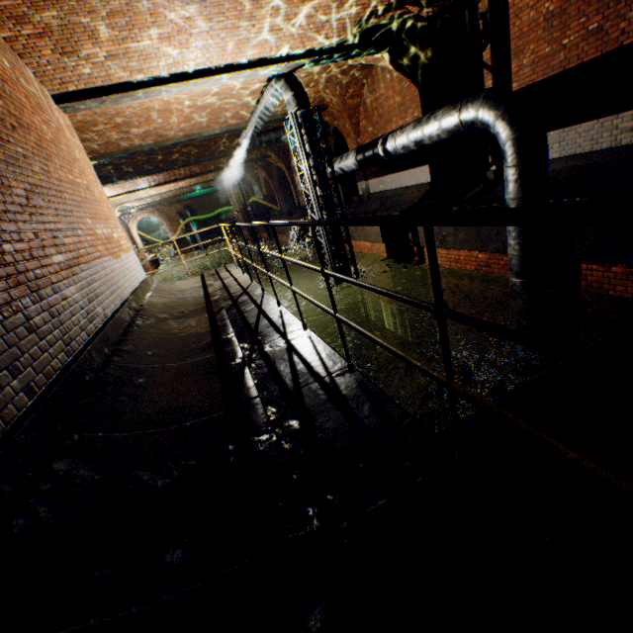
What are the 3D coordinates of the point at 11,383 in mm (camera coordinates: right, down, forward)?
(-2045, 447, 2121)

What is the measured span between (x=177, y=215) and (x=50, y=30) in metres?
36.4

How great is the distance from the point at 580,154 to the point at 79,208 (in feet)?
30.9

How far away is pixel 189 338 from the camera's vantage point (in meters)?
4.27

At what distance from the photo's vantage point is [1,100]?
377 centimetres

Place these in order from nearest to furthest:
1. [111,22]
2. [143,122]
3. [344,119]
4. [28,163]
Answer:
[28,163], [111,22], [143,122], [344,119]

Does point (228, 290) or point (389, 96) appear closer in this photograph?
point (228, 290)

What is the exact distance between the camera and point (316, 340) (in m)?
3.53

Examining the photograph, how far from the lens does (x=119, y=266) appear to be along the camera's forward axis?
5863 millimetres

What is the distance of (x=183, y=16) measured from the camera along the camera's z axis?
5.36 metres

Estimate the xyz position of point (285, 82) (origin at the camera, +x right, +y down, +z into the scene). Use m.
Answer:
(-0.78, -5.84, 7.90)

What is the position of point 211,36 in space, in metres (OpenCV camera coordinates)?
(-1.99, -5.31, 5.99)

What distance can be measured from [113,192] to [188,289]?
51.0ft

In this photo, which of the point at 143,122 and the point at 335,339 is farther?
the point at 335,339

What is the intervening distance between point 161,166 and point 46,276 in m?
14.7

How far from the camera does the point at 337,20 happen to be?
677cm

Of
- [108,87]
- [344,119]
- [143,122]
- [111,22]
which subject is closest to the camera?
[111,22]

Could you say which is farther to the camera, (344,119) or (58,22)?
(344,119)

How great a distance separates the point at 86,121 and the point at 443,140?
910cm

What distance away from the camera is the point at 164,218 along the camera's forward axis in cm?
3750

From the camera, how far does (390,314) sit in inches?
474

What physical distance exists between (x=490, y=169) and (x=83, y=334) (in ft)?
32.1

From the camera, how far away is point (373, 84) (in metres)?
11.4
